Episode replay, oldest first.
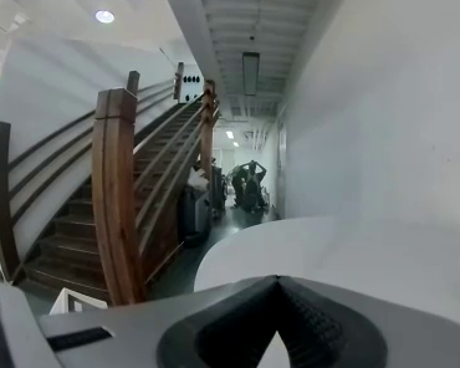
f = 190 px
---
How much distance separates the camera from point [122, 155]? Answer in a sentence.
By my estimate, point [122, 155] is 94.2 cm from the camera.
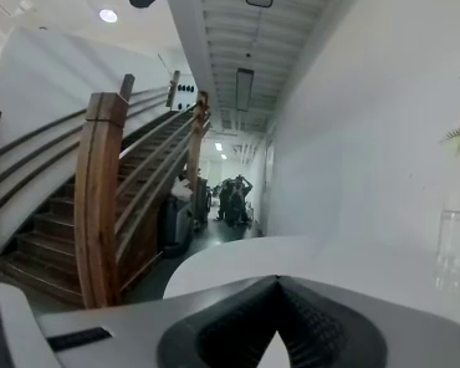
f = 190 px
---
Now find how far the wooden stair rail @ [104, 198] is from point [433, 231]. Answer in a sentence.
From point [433, 231] to the wooden stair rail @ [104, 198] it is 133.7 cm.
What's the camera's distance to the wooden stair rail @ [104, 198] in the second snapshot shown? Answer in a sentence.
The wooden stair rail @ [104, 198] in the second snapshot shown has a depth from the camera of 92.9 cm.
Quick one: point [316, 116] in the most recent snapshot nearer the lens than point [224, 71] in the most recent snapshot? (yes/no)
Yes.
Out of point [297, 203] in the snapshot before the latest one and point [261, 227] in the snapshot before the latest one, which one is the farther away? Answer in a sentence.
In terms of distance to the camera, between point [297, 203] in the snapshot before the latest one and point [261, 227] in the snapshot before the latest one the larger belongs to point [297, 203] in the snapshot before the latest one.
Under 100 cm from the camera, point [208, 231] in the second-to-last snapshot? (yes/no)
No.
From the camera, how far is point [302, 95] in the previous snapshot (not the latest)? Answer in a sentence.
Looking through the camera, point [302, 95] in the previous snapshot (not the latest) is about 195.0 cm away.
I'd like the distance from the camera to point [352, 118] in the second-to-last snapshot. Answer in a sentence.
Point [352, 118] in the second-to-last snapshot is at a depth of 86.8 cm.
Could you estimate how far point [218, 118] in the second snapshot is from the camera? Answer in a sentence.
Relative to the camera, point [218, 118] in the second snapshot sits at a depth of 434.1 cm.
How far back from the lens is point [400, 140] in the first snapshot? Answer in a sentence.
By my estimate, point [400, 140] in the first snapshot is 49.8 cm from the camera.
